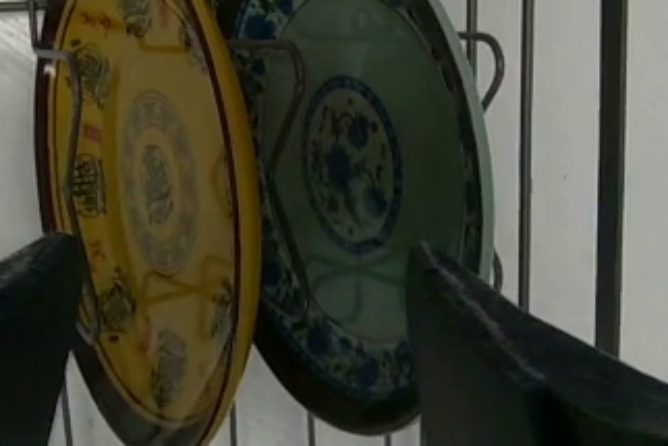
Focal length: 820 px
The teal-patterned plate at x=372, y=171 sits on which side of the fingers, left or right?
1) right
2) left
1
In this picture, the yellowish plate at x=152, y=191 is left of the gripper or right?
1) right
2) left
2
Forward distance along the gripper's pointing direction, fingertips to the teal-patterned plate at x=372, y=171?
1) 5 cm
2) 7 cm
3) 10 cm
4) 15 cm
1
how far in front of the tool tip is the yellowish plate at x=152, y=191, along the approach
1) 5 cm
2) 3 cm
1
